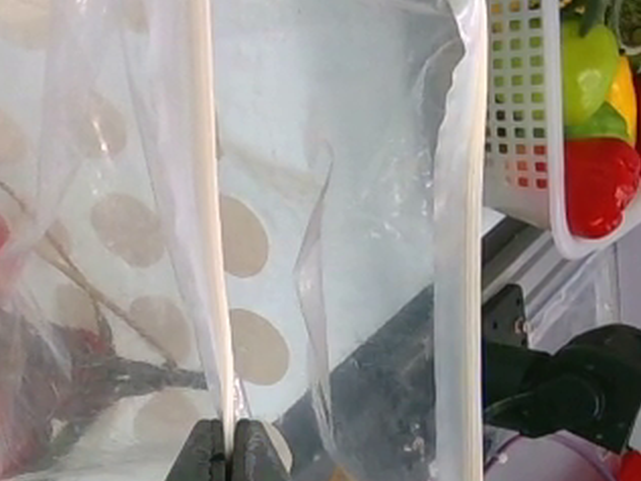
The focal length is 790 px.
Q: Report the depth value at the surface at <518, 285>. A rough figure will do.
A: 69 cm
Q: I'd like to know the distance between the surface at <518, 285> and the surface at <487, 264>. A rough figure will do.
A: 4 cm
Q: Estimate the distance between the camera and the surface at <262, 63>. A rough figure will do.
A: 43 cm
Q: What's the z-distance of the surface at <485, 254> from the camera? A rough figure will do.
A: 67 cm
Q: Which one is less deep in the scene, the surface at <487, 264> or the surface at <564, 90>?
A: The surface at <564, 90>
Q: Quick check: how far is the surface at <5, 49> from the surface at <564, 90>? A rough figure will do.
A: 35 cm
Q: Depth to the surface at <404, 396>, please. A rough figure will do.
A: 55 cm
